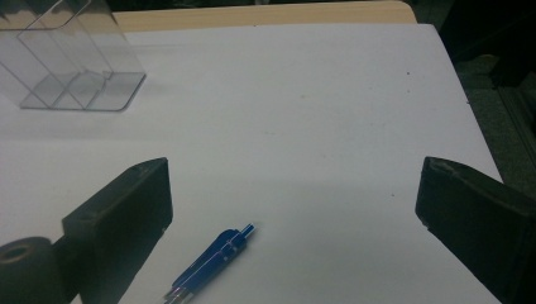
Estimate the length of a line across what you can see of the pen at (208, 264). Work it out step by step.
Physical size ≈ 1.4 cm
Edge pixels: (199, 255), (216, 272)
Apparent size = √((216 - 199)² + (272 - 255)²) = 24 px
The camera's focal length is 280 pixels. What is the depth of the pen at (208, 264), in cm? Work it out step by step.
Distance = focal length × physical size / apparent size = 280 × 1.4 / 24 = 16.3 cm
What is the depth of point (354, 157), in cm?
20.6
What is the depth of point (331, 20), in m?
0.352
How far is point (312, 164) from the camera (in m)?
0.206
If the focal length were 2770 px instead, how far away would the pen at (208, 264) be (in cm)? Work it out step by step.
Distance = focal length × physical size / apparent size = 2770 × 1.4 / 24 = 161.6 cm
